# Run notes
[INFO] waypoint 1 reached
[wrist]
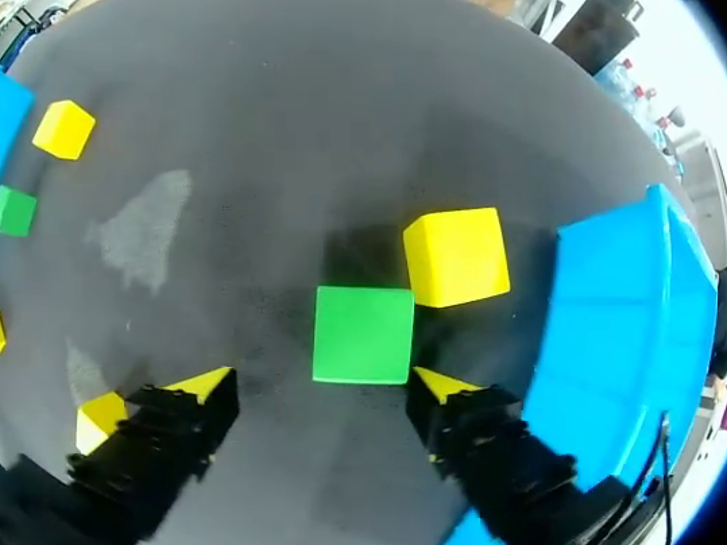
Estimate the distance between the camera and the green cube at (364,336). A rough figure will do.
3 inches

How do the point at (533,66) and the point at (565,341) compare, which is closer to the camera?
The point at (565,341)

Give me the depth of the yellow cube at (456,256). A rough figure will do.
3 inches

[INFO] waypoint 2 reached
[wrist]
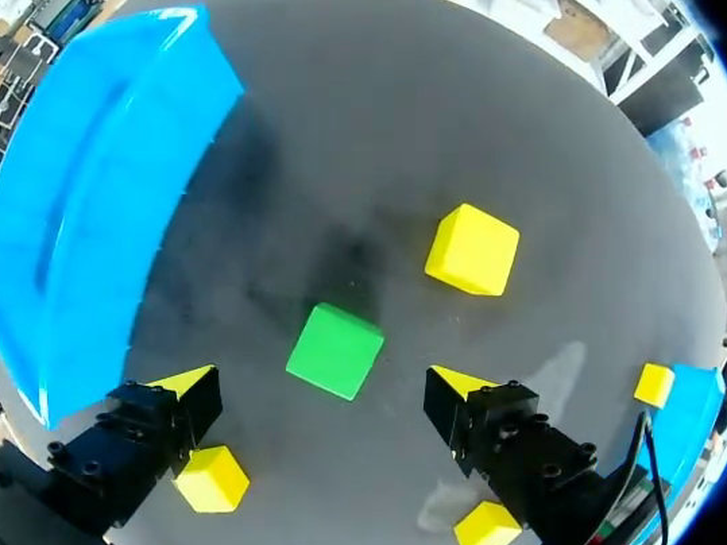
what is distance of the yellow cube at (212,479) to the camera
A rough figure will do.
4 inches

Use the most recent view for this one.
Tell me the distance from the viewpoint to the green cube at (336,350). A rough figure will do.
4 inches

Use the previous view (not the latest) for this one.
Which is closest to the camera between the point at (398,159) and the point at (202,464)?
The point at (202,464)

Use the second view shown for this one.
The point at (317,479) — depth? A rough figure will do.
5 inches

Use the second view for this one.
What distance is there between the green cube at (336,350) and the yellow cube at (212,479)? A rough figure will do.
4 inches

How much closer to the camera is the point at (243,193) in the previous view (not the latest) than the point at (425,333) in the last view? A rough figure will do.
1 inch

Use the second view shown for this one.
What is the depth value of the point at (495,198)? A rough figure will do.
5 inches

